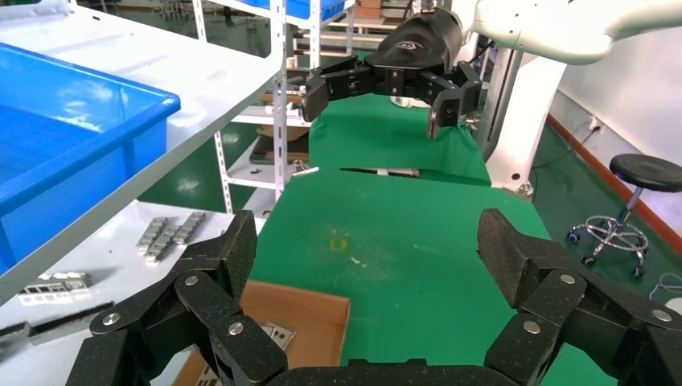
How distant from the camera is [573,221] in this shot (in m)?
2.202

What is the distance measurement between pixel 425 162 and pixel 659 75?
6.590 feet

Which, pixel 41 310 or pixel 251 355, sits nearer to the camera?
pixel 251 355

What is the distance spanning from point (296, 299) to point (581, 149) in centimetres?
323.2

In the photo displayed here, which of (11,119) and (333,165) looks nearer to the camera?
(11,119)

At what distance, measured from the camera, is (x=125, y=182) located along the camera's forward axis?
0.327m

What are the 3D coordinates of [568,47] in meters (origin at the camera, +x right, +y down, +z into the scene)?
(0.333, -0.221, 0.510)

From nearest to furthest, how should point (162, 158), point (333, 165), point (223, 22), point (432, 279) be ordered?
1. point (162, 158)
2. point (432, 279)
3. point (333, 165)
4. point (223, 22)

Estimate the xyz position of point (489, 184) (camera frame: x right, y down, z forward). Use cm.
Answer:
(56.2, -4.9, 133.1)

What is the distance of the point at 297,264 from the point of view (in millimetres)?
637

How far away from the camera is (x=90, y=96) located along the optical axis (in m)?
0.392

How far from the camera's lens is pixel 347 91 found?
0.330 metres

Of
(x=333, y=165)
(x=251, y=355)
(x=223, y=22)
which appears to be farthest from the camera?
(x=223, y=22)

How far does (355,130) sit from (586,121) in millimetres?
2534

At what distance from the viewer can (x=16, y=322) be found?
0.645m

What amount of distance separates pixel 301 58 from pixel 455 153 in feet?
4.900

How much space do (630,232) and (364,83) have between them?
2304mm

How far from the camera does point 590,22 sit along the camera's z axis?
48.7cm

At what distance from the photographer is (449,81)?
0.979 feet

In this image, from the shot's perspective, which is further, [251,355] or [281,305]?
[281,305]

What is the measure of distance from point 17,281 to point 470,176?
1.321 m

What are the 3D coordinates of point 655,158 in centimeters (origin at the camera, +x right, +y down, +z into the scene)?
(158.6, -19.6, 175.6)

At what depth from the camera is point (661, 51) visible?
2238 mm
